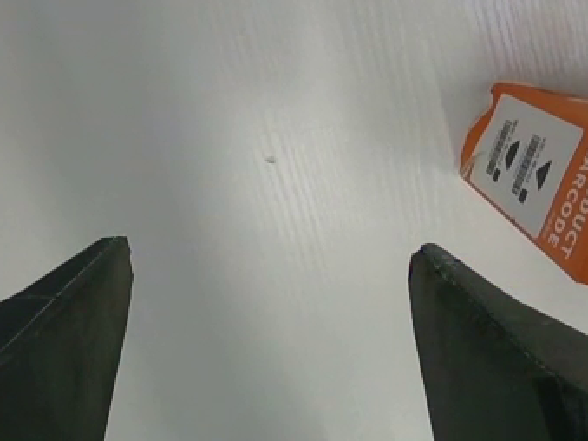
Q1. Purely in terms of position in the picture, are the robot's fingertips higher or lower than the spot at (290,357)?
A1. Higher.

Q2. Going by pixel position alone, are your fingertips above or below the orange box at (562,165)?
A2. Below.

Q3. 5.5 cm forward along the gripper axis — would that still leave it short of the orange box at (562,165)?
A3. Yes.

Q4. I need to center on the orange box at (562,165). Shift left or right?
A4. Right.

